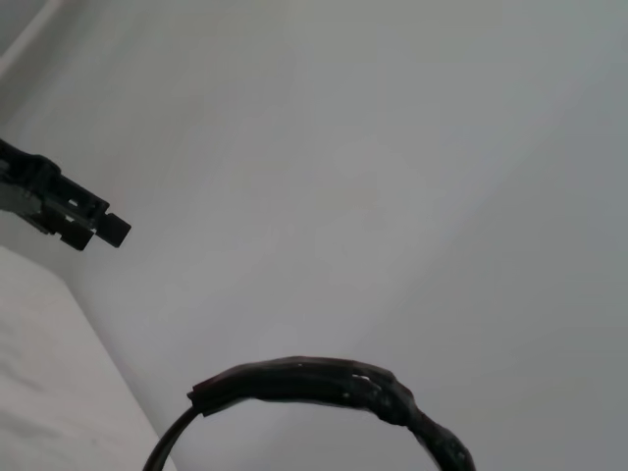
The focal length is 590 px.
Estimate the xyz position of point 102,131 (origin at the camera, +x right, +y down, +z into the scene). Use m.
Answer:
(-0.311, -0.150, 0.853)

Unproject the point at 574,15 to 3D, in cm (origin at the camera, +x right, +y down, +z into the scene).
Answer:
(21.7, -19.0, 51.4)

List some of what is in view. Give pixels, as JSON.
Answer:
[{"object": "handle", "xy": [324, 384]}]

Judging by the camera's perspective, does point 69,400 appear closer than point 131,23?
Yes

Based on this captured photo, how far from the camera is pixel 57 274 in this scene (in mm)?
788

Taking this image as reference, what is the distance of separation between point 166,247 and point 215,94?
0.204m

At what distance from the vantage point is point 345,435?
0.476 metres

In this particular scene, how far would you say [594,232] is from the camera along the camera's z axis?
0.437m

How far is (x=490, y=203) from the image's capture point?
1.606 ft

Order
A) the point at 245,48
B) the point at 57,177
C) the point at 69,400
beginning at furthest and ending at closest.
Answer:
the point at 245,48
the point at 69,400
the point at 57,177

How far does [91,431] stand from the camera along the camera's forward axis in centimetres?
52.3

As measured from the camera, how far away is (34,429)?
471 mm

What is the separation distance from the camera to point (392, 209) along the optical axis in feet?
1.771

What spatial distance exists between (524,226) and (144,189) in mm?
482

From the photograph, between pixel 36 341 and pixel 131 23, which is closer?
pixel 36 341

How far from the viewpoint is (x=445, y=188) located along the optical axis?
51.8 cm

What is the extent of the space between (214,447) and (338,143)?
1.032ft

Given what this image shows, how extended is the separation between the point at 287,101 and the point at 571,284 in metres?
0.373
